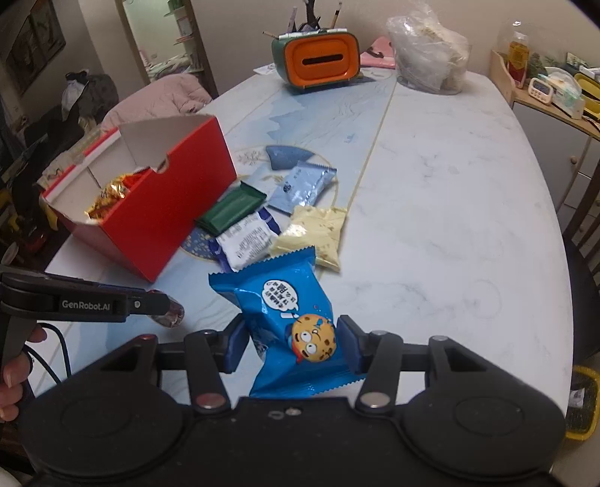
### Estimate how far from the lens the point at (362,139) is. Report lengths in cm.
42.2 cm

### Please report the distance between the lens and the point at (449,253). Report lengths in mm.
269 mm

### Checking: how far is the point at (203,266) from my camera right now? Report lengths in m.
0.310 m

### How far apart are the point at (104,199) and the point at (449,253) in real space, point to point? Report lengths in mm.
472 mm

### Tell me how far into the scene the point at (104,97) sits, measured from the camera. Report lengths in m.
1.383 m

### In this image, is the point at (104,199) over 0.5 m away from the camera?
Nope

